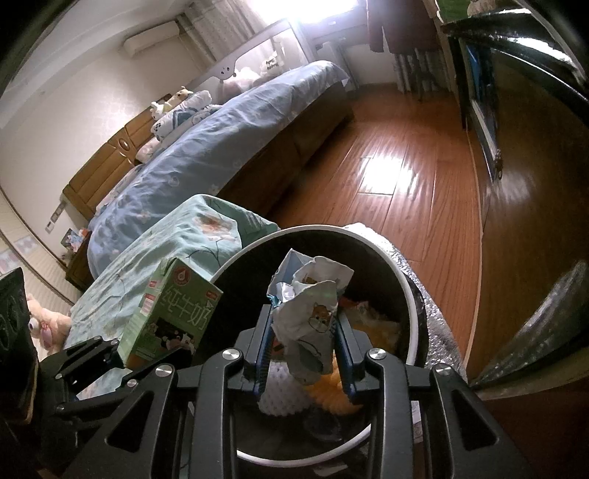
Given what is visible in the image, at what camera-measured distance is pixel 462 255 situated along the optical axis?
1.651ft

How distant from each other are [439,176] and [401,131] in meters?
0.47

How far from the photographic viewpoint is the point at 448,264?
511mm

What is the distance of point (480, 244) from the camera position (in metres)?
0.49

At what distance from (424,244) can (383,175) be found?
1.288ft

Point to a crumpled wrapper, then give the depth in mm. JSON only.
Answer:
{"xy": [313, 313], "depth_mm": 94}

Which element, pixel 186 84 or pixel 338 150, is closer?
pixel 338 150

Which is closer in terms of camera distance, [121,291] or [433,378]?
[433,378]

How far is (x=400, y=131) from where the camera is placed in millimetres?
1001

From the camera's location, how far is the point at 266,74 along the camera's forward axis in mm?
1264

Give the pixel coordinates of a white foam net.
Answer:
(281,388)

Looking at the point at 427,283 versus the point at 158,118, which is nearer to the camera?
the point at 427,283

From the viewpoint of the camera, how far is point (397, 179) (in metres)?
0.79

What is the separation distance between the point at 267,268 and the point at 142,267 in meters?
0.19

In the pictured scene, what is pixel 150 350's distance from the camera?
113mm

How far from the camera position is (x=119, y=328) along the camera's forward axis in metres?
0.21

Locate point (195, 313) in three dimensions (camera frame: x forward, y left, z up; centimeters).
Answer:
(14.5, 7.1, -4.1)

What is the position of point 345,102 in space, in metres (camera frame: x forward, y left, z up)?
(1.208, -0.325, 0.990)

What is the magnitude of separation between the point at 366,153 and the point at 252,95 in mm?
594
